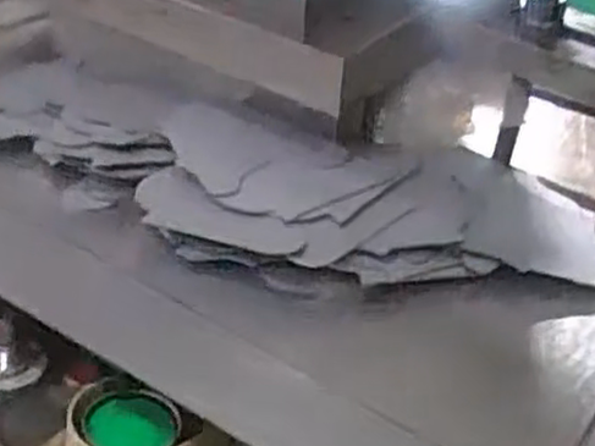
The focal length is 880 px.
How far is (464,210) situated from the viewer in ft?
2.41

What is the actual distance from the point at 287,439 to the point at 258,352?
0.251 feet

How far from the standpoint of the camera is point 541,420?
0.59 metres

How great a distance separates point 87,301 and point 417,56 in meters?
0.36

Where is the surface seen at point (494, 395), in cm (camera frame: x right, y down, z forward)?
(13.2, 11.7, 60.6)

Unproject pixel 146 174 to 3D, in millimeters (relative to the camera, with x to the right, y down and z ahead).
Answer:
(-131, -42, 744)

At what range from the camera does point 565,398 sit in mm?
608

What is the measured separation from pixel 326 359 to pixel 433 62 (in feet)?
1.02

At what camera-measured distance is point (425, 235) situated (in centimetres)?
69.6

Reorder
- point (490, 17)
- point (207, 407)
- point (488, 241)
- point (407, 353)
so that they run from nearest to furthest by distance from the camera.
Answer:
point (207, 407) → point (407, 353) → point (488, 241) → point (490, 17)

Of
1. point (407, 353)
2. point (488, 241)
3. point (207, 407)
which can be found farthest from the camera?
point (488, 241)

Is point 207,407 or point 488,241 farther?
point 488,241

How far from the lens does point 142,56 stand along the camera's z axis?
2.740 ft

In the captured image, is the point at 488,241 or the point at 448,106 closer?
the point at 488,241

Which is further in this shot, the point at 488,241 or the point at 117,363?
the point at 488,241

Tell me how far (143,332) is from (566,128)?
529 millimetres

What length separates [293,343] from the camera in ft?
2.07

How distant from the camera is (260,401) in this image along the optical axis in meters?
0.58

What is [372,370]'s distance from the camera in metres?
0.62

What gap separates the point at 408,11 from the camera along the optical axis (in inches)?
30.15

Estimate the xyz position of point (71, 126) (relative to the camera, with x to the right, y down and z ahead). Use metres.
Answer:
(-0.202, -0.086, 0.768)

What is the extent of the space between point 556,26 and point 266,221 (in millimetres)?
312

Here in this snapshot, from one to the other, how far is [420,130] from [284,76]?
17.7 centimetres
